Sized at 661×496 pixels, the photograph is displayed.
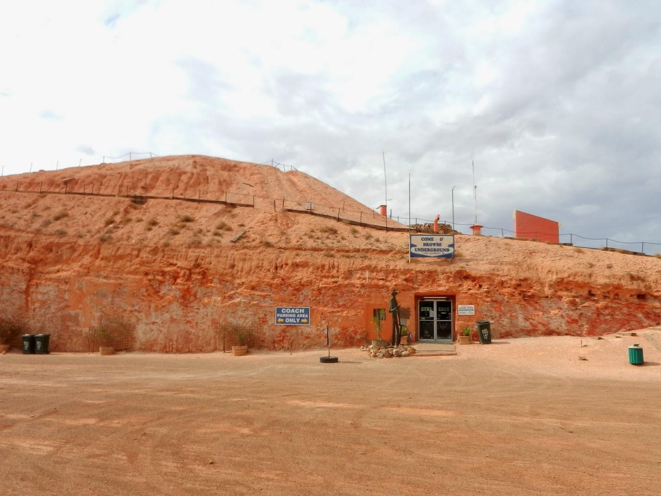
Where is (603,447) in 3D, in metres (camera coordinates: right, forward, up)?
(4.25, 7.52, -3.12)

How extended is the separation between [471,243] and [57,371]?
2305 cm

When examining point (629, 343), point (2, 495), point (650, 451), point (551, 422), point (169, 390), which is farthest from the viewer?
point (629, 343)

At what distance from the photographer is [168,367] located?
18.7 meters

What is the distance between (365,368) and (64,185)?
37.5 m

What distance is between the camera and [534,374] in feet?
55.8

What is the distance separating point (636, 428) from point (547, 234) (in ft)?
100

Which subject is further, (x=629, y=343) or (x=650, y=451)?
(x=629, y=343)

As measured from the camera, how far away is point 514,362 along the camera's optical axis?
65.7 ft

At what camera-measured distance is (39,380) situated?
14.4 m

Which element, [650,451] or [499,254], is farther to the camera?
[499,254]

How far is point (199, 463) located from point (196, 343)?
20.1 m

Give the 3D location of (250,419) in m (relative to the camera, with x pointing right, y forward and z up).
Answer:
(-1.53, 9.17, -3.26)

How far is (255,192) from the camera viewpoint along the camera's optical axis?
46428 millimetres

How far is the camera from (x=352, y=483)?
5.85 m

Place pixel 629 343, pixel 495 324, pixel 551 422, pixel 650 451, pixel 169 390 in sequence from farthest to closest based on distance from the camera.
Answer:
1. pixel 495 324
2. pixel 629 343
3. pixel 169 390
4. pixel 551 422
5. pixel 650 451

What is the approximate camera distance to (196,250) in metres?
28.6

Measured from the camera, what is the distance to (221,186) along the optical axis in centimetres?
4682

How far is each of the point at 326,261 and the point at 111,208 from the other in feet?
54.6

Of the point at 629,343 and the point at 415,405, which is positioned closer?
the point at 415,405

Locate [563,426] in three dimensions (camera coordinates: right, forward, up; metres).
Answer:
(4.30, 8.91, -3.29)

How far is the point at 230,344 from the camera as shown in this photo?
994 inches

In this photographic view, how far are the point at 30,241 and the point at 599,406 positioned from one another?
99.8ft
